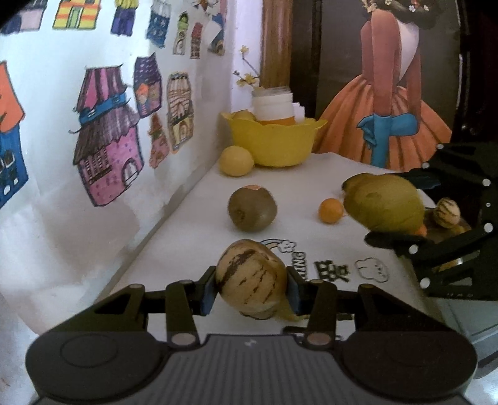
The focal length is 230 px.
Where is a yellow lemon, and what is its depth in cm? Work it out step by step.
Location: (236, 159)
Endpoints: (220, 156), (252, 167)
Size in the image = √((252 - 220)² + (167 - 156)²) = 34 px
Real size ≈ 6.1 cm
Distance = focal length · real size / size in the image = 230 · 6.1 / 34 = 41.3 cm
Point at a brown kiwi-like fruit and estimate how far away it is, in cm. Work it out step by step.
Location: (251, 206)
Endpoints: (241, 188), (263, 229)
Size in the image = √((263 - 241)² + (229 - 188)²) = 47 px
Real size ≈ 5.3 cm
Distance = focal length · real size / size in the image = 230 · 5.3 / 47 = 25.9 cm
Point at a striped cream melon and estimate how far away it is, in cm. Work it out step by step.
Location: (251, 276)
Endpoints: (220, 258), (282, 297)
Size in the image = √((282 - 220)² + (297 - 258)²) = 73 px
Real size ≈ 4.4 cm
Distance = focal length · real size / size in the image = 230 · 4.4 / 73 = 13.9 cm
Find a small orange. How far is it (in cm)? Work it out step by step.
Location: (331, 211)
Endpoints: (331, 198), (331, 223)
Size in the image = 223 - 198 = 25 px
Real size ≈ 3.3 cm
Distance = focal length · real size / size in the image = 230 · 3.3 / 25 = 30.4 cm
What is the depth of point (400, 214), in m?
0.15
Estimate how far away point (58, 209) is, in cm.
11.4
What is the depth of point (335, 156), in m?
0.57
